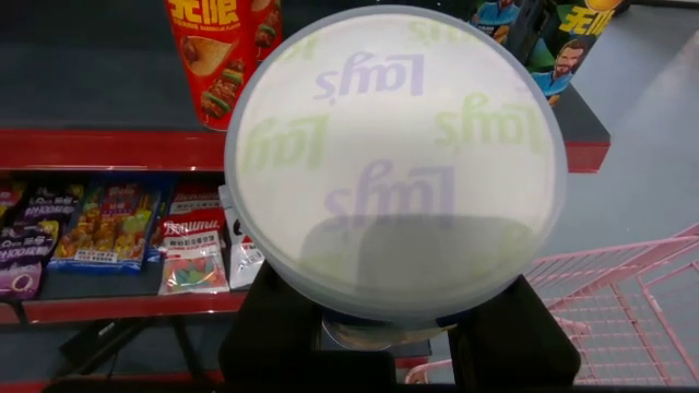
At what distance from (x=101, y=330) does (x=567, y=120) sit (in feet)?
3.77

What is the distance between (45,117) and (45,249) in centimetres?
47.1

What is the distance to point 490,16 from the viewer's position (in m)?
0.48

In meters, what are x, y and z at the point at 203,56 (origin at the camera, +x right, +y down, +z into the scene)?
(-0.120, -0.119, 0.294)

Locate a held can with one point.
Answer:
(397,164)

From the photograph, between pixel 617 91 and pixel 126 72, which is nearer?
pixel 126 72

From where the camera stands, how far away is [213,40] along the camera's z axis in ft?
0.93

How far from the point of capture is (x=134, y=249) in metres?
0.69

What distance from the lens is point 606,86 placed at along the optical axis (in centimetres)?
222.8

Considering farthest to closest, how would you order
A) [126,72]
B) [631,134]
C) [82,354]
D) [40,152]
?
1. [631,134]
2. [82,354]
3. [126,72]
4. [40,152]

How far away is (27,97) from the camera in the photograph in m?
0.37

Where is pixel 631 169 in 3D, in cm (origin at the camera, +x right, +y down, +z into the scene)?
(140.0, -15.5, 177.6)

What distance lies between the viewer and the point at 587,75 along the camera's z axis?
2285 mm

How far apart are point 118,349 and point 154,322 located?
0.10 metres

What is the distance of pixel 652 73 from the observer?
2355 millimetres

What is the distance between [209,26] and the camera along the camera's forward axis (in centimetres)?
27.4

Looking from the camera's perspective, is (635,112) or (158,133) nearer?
(158,133)

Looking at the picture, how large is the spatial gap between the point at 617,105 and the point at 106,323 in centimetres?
265.6

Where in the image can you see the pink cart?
[612, 295]
